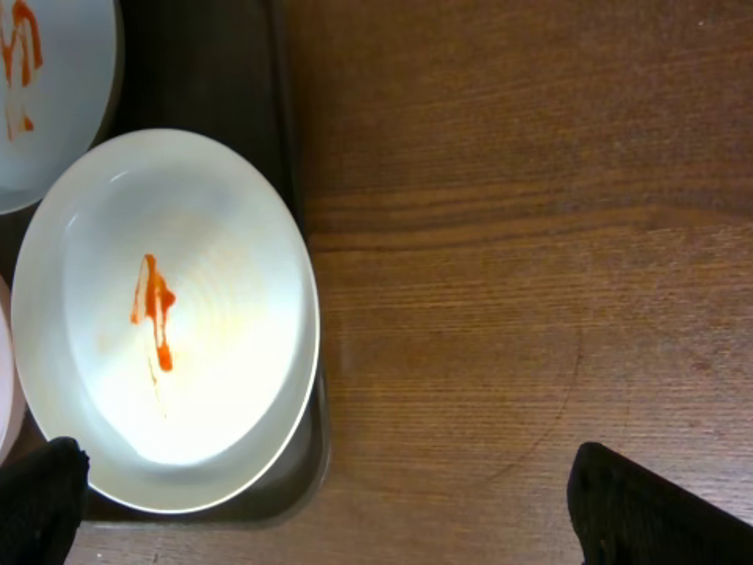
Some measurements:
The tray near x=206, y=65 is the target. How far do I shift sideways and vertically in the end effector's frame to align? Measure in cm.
Move the gripper 6.5 centimeters to the left and 6.3 centimeters up.
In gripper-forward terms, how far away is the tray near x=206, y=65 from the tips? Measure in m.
0.225 meters or so.
